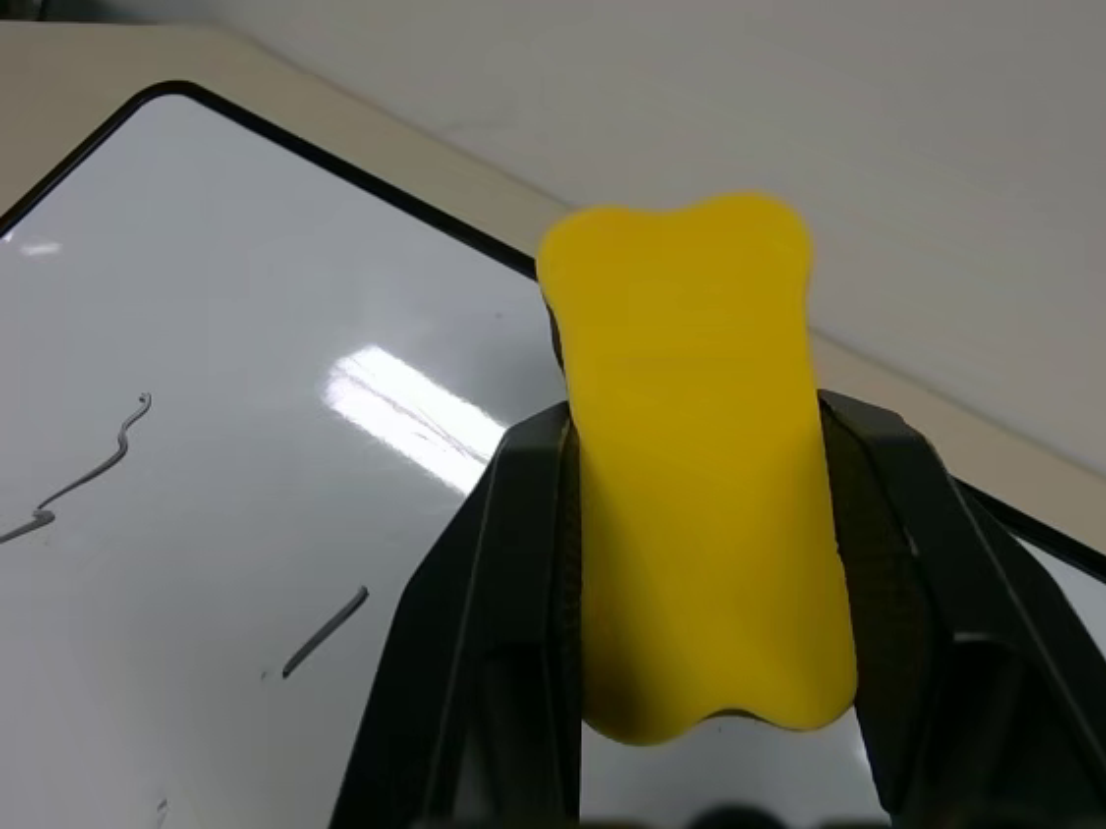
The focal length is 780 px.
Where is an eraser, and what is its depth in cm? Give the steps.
Position in the image: (700, 476)
Endpoints: (669, 210), (724, 712)
Size in pixels = sqrt((724 - 669)**2 + (712 - 210)**2) = 505 px
Actual size ~ 6.1 cm
Distance = focal length * actual size / size in pixels = 780 * 6.1 / 505 = 9.4 cm
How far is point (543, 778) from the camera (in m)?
0.066
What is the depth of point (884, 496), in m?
0.073
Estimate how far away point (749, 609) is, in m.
0.084
